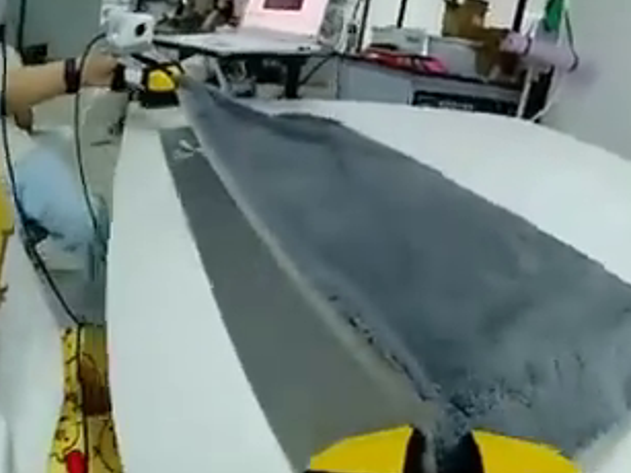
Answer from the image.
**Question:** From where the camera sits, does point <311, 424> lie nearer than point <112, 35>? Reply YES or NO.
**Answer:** YES

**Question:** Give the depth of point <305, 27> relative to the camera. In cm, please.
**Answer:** Roughly 89.9 cm

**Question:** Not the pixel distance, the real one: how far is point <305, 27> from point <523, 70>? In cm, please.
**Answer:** Roughly 240.9 cm

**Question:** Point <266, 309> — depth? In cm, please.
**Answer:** Roughly 27.1 cm

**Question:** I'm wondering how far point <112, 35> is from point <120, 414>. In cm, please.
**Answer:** Roughly 65.6 cm

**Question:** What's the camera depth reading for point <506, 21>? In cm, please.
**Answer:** Roughly 359.5 cm

